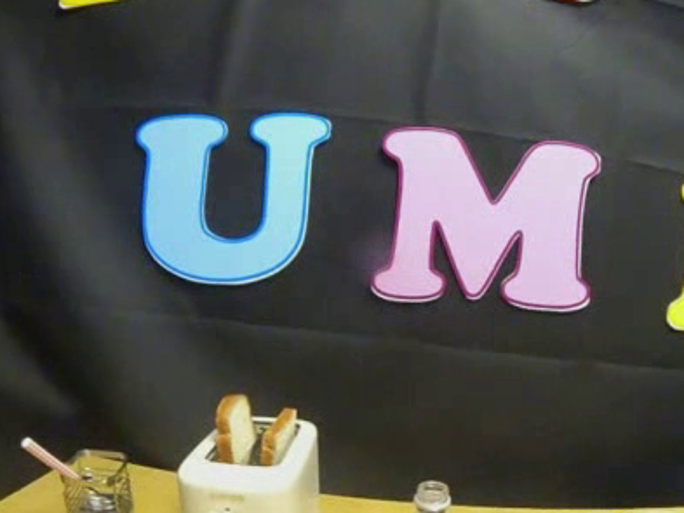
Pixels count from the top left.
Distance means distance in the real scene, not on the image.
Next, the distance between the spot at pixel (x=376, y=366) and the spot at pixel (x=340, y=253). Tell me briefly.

Close to 20.6 cm.

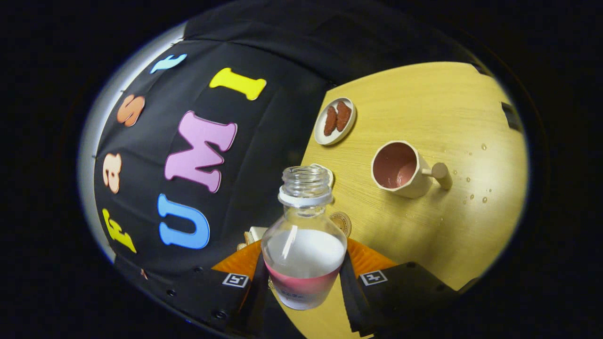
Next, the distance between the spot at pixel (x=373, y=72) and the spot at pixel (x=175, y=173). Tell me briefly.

Close to 125.4 cm.

